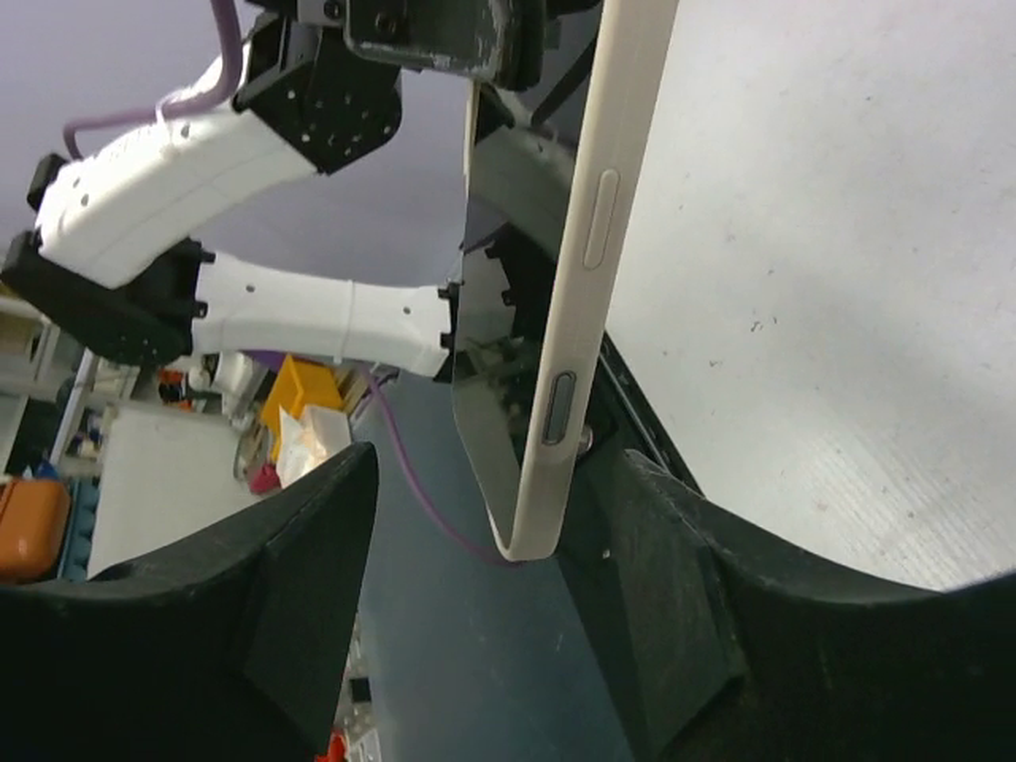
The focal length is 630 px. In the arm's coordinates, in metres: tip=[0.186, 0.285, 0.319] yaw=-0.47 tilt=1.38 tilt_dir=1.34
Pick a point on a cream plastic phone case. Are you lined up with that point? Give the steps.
Cream plastic phone case: at (600, 223)
Where the gripper would land if it went straight down: (962, 558)
Offset right in the image ≈ 0.049 m, ignoring height (the point only appears left of the landing spot because of the viewpoint)
Offset up in the image ≈ 0.033 m
Image right, in the arm's axes = (cos(yaw), sin(yaw)) = (cos(-0.47), sin(-0.47)) = (0.892, -0.453)
Image up, in the arm's axes = (-sin(yaw), cos(yaw)) = (0.453, 0.892)
Move = offset right × image right + offset up × image up = 0.049 × (0.892, -0.453) + 0.033 × (0.453, 0.892) = (0.059, 0.007) m
Target = tip + move = (0.186, 0.285) + (0.059, 0.007) = (0.245, 0.292) m
Distance to move = √(0.059² + 0.007²) = 0.059 m
Lined up (within 0.02 m)? 0.059 ≥ 0.02, so no
